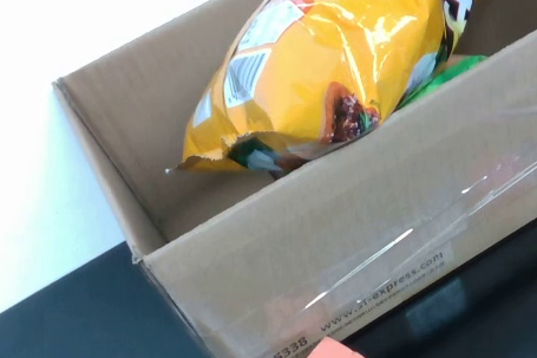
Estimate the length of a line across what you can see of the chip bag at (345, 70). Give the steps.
Actual span ≈ 8.5 cm
Edge pixels: (265, 3), (394, 110)
Span in pixels = √((394 - 265)² + (110 - 3)²) = 168 px
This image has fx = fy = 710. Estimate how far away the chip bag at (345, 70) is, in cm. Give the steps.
Depth = focal length × actual span / span in pixels = 710 × 8.5 / 168 = 35.9 cm
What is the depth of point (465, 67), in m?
0.43
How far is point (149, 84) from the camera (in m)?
0.52
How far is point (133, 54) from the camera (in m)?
0.51
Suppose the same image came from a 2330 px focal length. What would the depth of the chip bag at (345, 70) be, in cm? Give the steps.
Depth = focal length × actual span / span in pixels = 2330 × 8.5 / 168 = 117.9 cm
